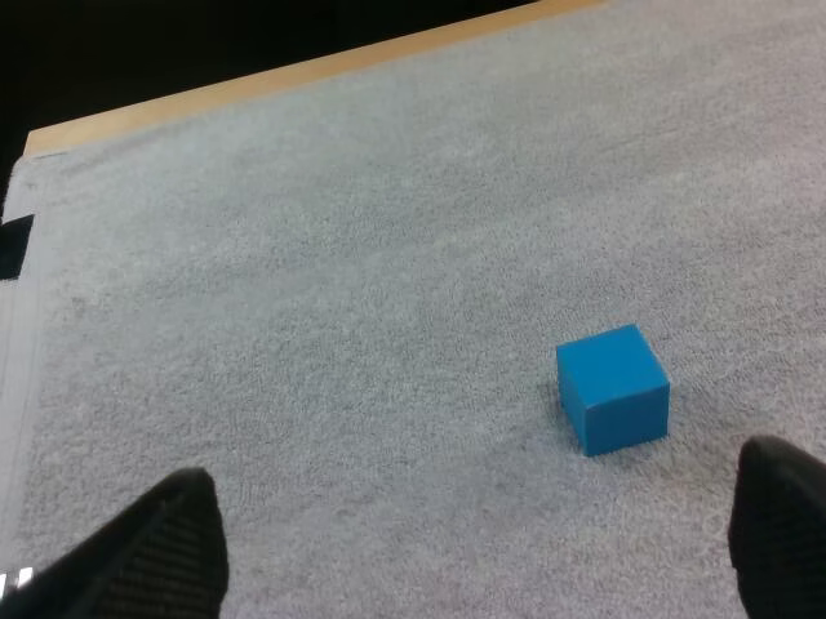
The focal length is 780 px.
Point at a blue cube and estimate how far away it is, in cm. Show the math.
Location: (614, 387)
Edges: (598, 335), (630, 445)
Size in the image = √((630 - 598)² + (445 - 335)²) = 115 px
Real size ≈ 4.6 cm
Depth = focal length × real size / size in the image = 780 × 4.6 / 115 = 31.2 cm
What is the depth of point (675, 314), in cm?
36.9
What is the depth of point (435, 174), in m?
0.475
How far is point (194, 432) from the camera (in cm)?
35.8
